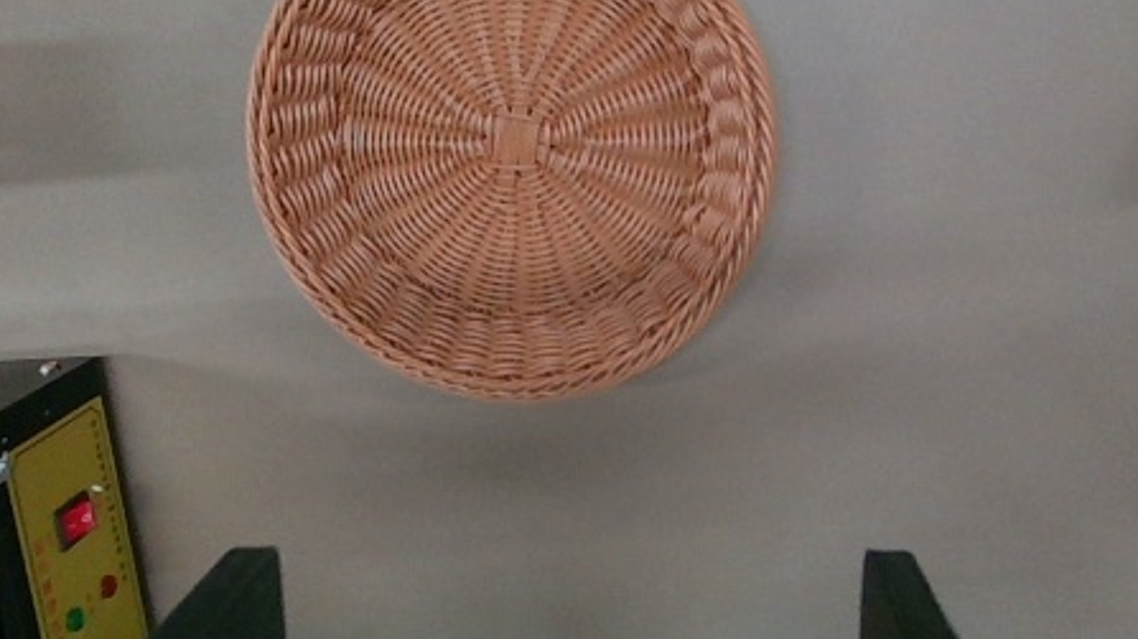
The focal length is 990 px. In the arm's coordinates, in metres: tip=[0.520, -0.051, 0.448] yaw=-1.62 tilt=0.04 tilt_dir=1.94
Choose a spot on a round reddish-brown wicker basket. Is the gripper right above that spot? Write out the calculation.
Round reddish-brown wicker basket: at (512, 133)
Where the gripper would land: (652, 207)
Gap right in the picture ≈ -0.082 m
Gap up in the picture ≈ 0.044 m
Picture right, in the arm's axes = (cos(yaw), sin(yaw)) = (cos(-1.62), sin(-1.62)) = (-0.049, -0.999)
Picture up, in the arm's axes = (-sin(yaw), cos(yaw)) = (0.999, -0.049)
Move = gap right × picture right + gap up × picture up = -0.082 × (-0.049, -0.999) + 0.044 × (0.999, -0.049) = (0.048, 0.080) m
Target = tip + move = (0.520, -0.051) + (0.048, 0.080) = (0.568, 0.029) m
Length of the move = √(0.048² + 0.080²) = 0.093 m
Lined up (within 0.02 m)? 0.093 ≥ 0.02, so no
